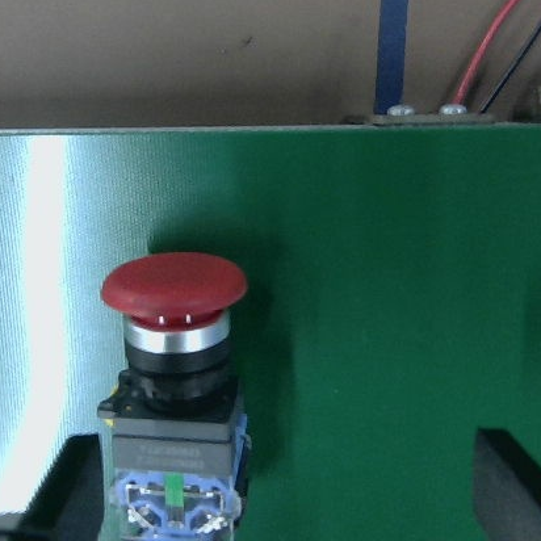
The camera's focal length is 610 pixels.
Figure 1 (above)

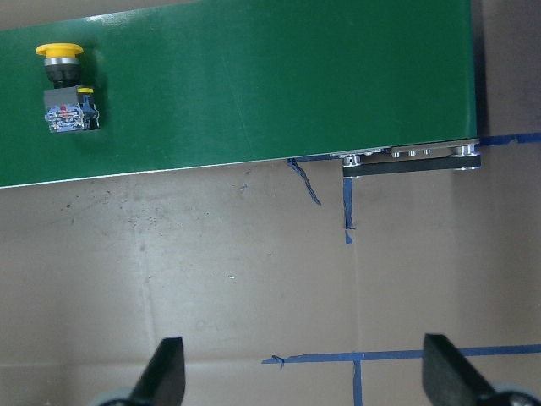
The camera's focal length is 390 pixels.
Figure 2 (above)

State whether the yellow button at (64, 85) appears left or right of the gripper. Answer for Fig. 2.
left
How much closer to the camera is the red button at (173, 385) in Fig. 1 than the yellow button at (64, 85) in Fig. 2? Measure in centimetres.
21.1 centimeters
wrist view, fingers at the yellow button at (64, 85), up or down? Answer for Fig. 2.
up
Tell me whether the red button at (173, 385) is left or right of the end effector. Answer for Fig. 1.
left
